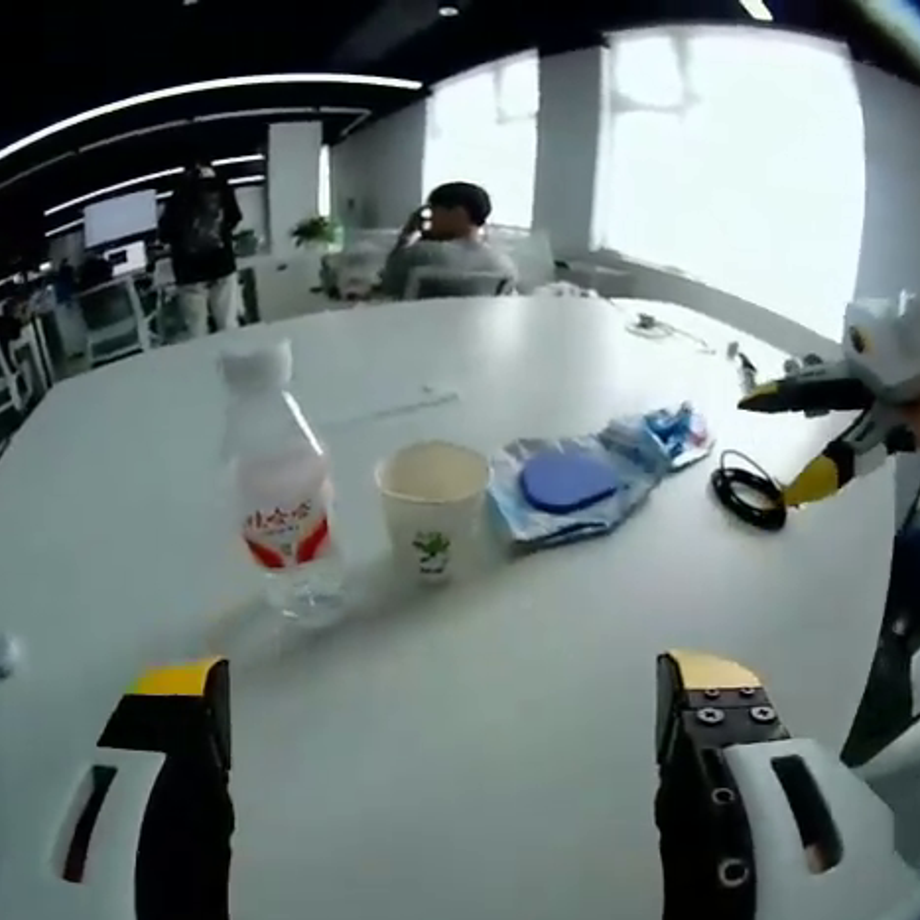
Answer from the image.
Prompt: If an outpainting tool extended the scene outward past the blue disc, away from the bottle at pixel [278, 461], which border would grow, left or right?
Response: right

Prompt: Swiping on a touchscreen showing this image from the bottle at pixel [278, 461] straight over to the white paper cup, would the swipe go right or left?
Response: right

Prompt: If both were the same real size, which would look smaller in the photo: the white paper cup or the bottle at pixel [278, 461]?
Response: the white paper cup

